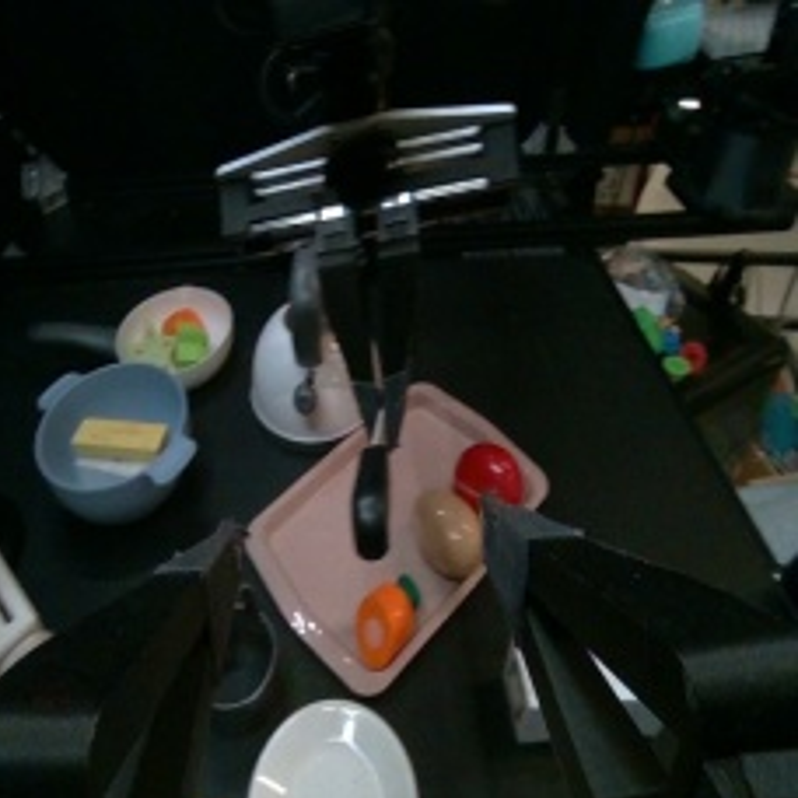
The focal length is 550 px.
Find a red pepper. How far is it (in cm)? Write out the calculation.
Pixel: (495, 474)
Opposite edges: (456, 474), (523, 474)
Size in the image = 523 - 456 = 67 px
True size ≈ 4.9 cm
Distance = focal length × true size / size in the image = 550 × 4.9 / 67 = 40.2 cm
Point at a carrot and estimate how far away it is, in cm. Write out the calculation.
Pixel: (390, 624)
Opposite edges: (359, 618), (414, 626)
Size in the image = √((414 - 359)² + (626 - 618)²) = 56 px
True size ≈ 3.6 cm
Distance = focal length × true size / size in the image = 550 × 3.6 / 56 = 35.4 cm
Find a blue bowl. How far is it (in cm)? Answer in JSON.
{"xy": [113, 439], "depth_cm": 43.2}
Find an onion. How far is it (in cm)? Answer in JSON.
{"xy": [453, 533], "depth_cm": 38.2}
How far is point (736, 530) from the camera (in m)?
0.417
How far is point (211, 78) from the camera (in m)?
0.689
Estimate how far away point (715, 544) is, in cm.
41.1
